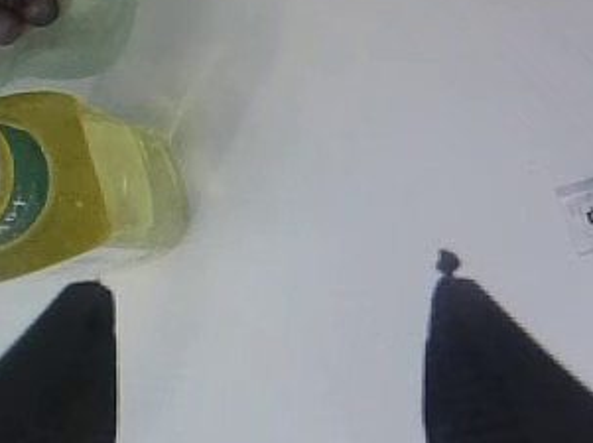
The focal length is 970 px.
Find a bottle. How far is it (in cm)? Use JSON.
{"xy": [28, 182], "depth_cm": 29.5}
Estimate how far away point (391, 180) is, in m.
0.439
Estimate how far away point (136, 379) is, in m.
0.444
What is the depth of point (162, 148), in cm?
44.5
